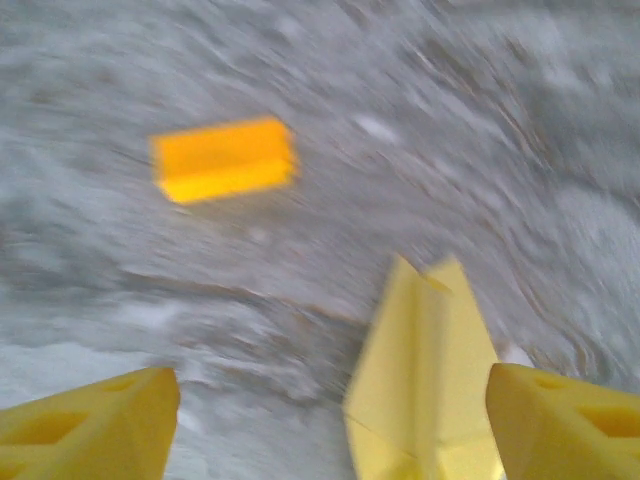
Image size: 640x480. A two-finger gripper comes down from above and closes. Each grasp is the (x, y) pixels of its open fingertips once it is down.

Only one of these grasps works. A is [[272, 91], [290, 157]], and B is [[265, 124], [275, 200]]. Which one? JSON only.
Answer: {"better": "B", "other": "finger_hits_object"}

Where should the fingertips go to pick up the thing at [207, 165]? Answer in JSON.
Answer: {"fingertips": [[163, 192], [294, 149]]}

